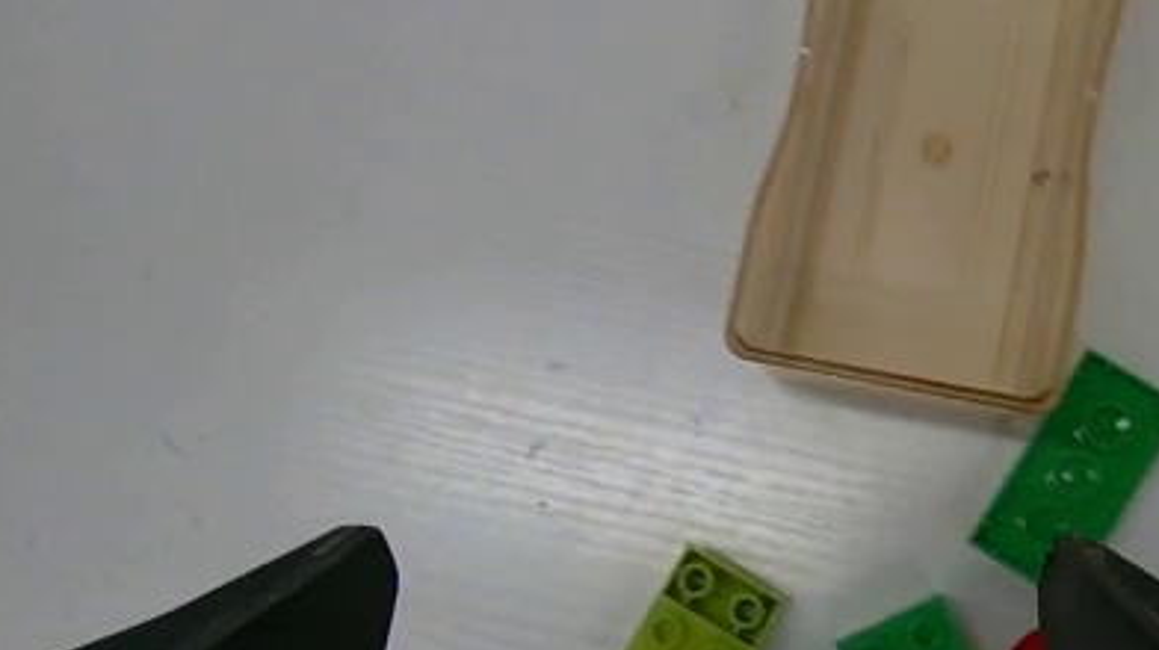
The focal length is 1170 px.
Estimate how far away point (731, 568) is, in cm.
32.0
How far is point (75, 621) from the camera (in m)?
0.36
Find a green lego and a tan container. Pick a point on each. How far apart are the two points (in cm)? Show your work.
Green lego: pixel (1086, 459), depth ≈ 31.9 cm
Tan container: pixel (915, 231), depth ≈ 34.1 cm
Gap across the image ≈ 7.9 cm
Depth gap = 34.1 - 31.9 = 2.2 cm
Straight-line distance = sqrt(gap across the image^2 + depth gap^2) = sqrt(7.9^2 + 2.2^2) = 8.2 cm
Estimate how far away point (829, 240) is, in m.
0.34
